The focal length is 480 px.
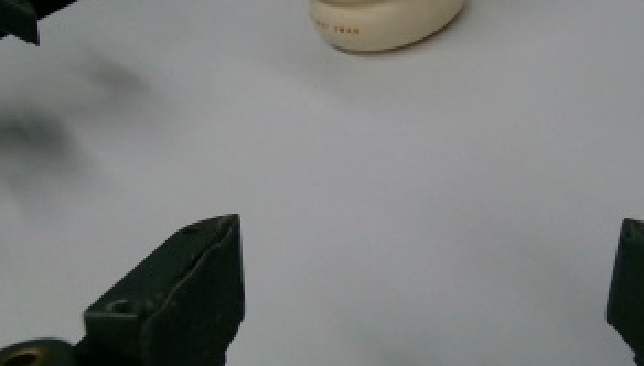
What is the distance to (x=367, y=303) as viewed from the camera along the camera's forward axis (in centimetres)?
17.7

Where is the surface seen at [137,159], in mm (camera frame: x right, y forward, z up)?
(-108, 300, 13)

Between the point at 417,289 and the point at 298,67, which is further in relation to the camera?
the point at 298,67

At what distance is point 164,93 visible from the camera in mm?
350

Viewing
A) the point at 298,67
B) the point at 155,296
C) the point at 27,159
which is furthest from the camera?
the point at 27,159

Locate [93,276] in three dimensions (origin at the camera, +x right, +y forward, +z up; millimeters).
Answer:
(-107, 239, -45)

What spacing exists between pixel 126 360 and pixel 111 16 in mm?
502

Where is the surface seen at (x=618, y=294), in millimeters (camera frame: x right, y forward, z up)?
(57, 85, -21)

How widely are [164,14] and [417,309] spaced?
39.5 cm

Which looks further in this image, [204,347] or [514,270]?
[514,270]

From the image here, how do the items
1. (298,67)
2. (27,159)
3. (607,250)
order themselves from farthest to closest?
1. (27,159)
2. (298,67)
3. (607,250)

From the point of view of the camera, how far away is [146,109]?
342 mm

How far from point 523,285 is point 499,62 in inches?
5.51

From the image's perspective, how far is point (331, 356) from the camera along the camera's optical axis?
0.167 m

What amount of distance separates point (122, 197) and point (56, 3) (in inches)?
16.26

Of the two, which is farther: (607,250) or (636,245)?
(607,250)

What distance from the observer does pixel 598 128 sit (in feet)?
0.651

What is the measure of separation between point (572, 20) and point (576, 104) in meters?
0.077

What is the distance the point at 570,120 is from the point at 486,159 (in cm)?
4.4

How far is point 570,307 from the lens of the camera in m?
0.149

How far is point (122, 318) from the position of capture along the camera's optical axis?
0.214 feet

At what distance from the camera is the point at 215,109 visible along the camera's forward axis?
314 millimetres

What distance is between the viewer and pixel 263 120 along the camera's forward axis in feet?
0.941
